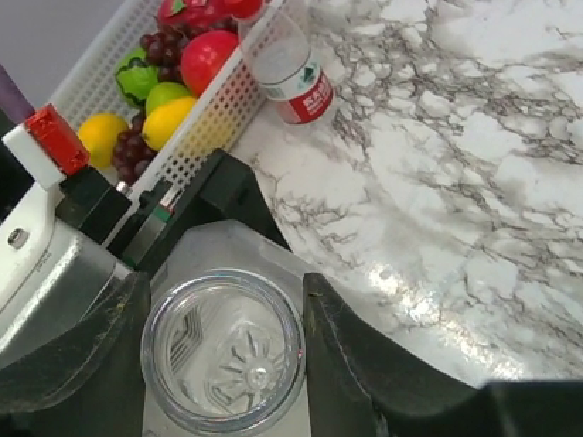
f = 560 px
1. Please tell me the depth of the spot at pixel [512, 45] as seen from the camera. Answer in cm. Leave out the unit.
54.3
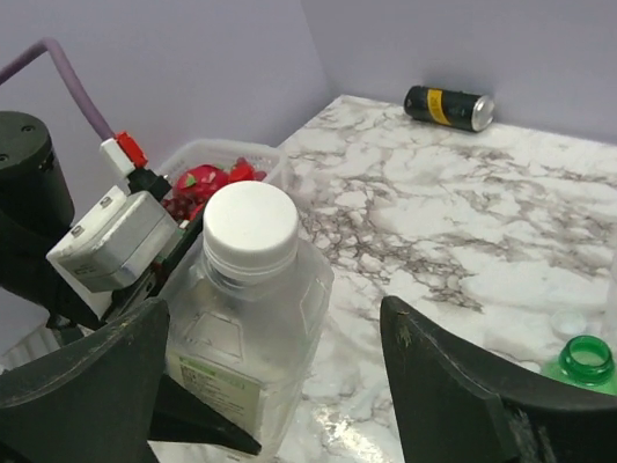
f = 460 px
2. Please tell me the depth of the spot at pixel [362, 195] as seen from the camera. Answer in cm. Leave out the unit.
74.1
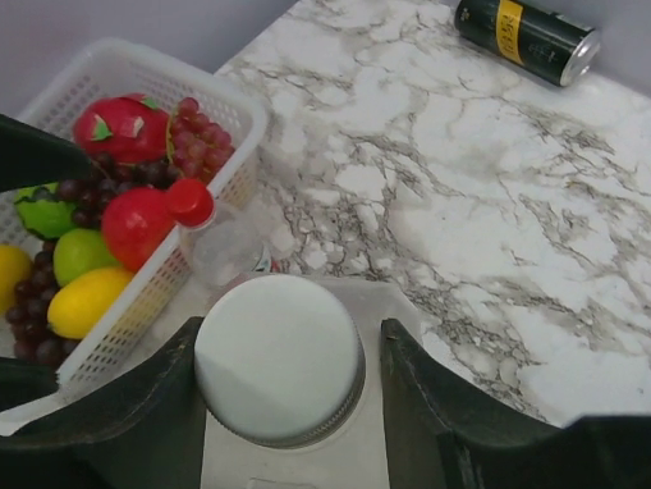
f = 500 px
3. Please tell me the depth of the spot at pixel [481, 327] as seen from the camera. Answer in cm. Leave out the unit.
44.2
